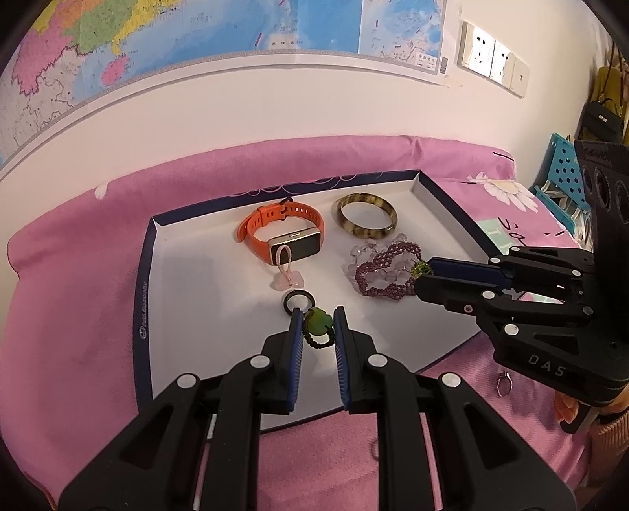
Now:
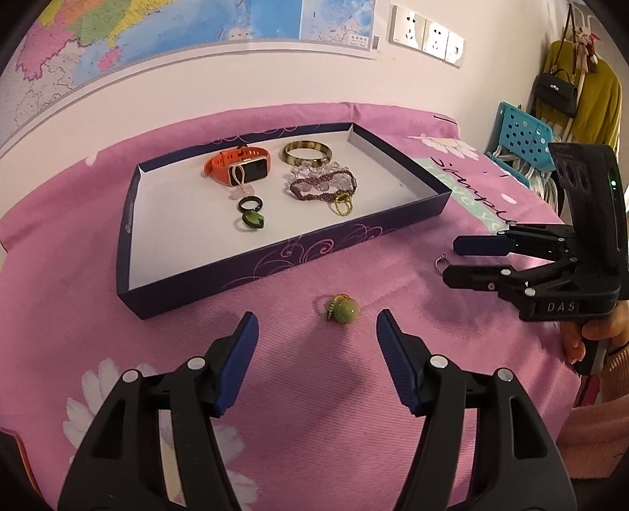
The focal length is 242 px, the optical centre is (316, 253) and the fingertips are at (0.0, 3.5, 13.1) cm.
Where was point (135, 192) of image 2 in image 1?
[149, 262]
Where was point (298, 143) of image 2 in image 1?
[356, 196]
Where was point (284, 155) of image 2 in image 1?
[338, 214]
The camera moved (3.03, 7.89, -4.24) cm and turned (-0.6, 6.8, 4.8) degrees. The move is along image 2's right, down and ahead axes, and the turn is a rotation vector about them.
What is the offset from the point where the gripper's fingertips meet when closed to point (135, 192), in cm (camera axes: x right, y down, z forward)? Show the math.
Match in image 1: (149, 262)
Lens distortion: too large to triangulate
Estimated depth ≈ 18.6 cm
Right of the camera ≈ -18.2 cm
Down from the camera ≈ -6.1 cm
From the fingertips = (right, down, depth) - fingertips = (-18.2, -6.1, 18.6) - (0.0, 3.5, 13.1) = (-18.2, -9.6, 5.5) cm
Would the fingertips close on that exact spot? no
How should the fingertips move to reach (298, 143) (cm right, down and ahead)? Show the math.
Match in image 1: (356, 196)
Lens distortion: too large to triangulate
Estimated depth ≈ 29.4 cm
Right of the camera ≈ -2.3 cm
Down from the camera ≈ -14.4 cm
From the fingertips = (right, down, depth) - fingertips = (-2.3, -14.4, 29.4) - (0.0, 3.5, 13.1) = (-2.3, -17.9, 16.3) cm
Would the fingertips close on that exact spot? no
